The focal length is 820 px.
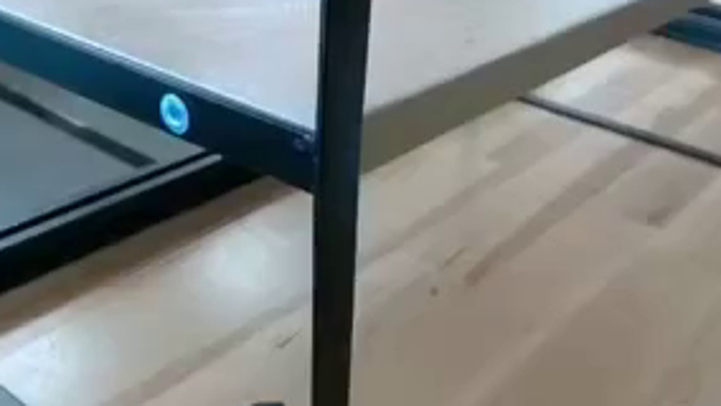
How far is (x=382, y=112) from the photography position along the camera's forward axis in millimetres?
148

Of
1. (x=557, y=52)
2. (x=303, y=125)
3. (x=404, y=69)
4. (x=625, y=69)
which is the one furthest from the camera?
(x=625, y=69)

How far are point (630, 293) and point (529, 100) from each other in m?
0.23

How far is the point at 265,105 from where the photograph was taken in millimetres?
149

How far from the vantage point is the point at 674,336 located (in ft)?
1.09

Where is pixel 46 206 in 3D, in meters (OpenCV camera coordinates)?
(-0.144, 0.003, 0.391)

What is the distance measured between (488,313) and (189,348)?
124 millimetres

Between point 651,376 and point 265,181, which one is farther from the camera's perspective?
point 265,181

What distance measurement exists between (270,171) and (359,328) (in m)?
0.19

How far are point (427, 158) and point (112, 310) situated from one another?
20.8cm

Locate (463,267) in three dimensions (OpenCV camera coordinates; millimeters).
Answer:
(47, 30, 374)

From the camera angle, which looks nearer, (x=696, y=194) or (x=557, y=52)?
(x=557, y=52)

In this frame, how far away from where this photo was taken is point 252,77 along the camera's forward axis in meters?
0.16

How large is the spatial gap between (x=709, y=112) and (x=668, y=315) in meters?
0.26

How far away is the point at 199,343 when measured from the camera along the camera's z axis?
0.32 metres

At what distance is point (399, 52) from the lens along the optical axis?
6.88 inches

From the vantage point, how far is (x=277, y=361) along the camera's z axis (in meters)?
0.31

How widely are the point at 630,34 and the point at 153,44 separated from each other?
0.13m

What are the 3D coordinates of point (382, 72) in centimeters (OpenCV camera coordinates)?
(0.4, -2.5, 16.3)

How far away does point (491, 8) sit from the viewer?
0.21 m

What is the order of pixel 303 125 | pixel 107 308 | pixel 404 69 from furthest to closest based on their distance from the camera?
pixel 107 308
pixel 404 69
pixel 303 125

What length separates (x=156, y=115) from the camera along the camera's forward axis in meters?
0.17

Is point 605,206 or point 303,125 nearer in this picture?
point 303,125
